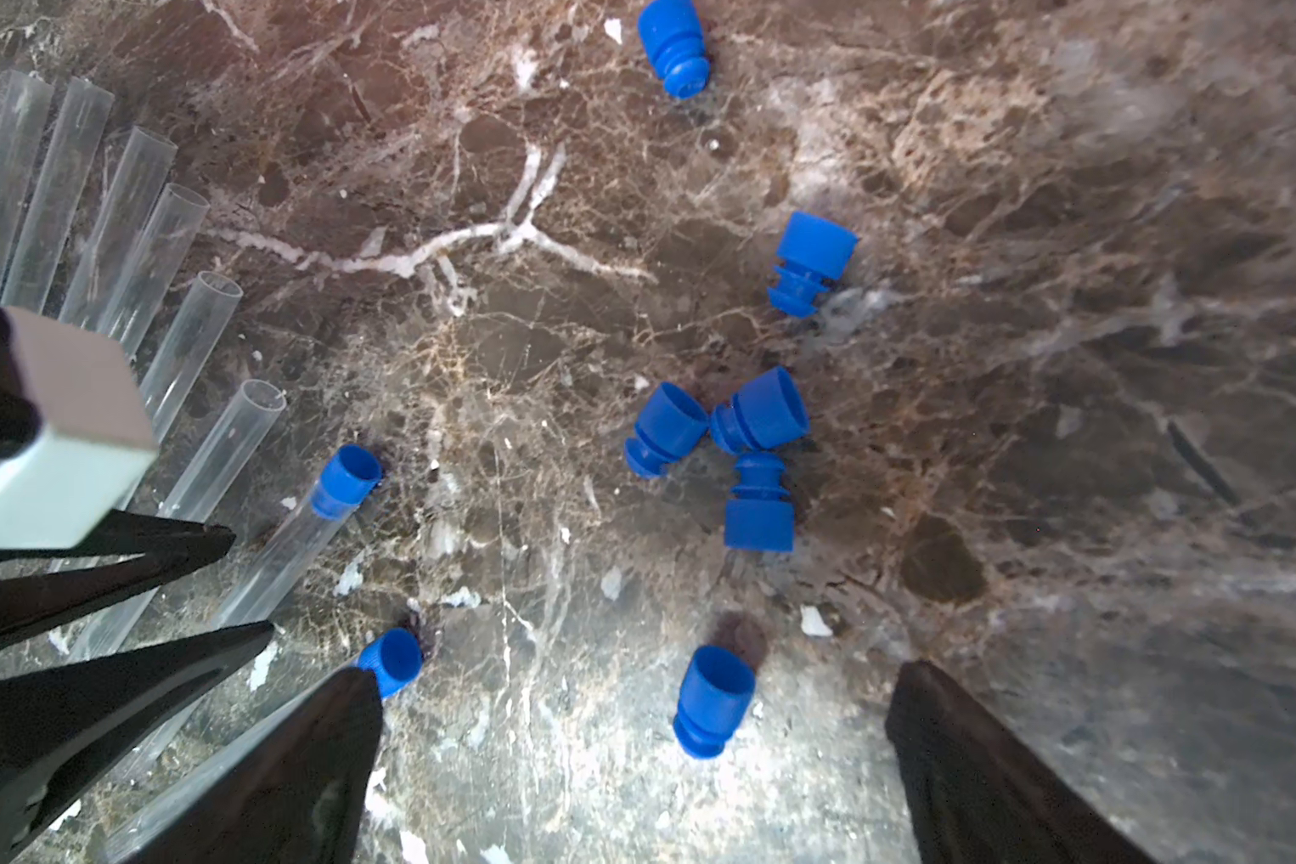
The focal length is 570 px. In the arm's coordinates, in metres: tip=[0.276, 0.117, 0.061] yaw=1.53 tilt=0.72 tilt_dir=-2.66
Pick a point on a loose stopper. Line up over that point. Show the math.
Loose stopper: at (714, 702)
Spot straight below the gripper: (712, 617)
Error right in the picture ~ 0.004 m
Error up in the picture ~ -0.013 m
Picture right, in the arm's axes = (cos(yaw), sin(yaw)) = (cos(1.53), sin(1.53)) = (0.041, 0.999)
Picture up, in the arm's axes = (-sin(yaw), cos(yaw)) = (-0.999, 0.041)
Move = error right * picture right + error up * picture up = 0.004 * (0.041, 0.999) + (-0.013) * (-0.999, 0.041) = (0.013, 0.003) m
New position = tip + move = (0.276, 0.117) + (0.013, 0.003) = (0.289, 0.120) m
Distance to move = sqrt(0.013**2 + 0.003**2) = 0.013 m
Lined up to begin with (within 0.02 m)? 0.013 < 0.02, so yes
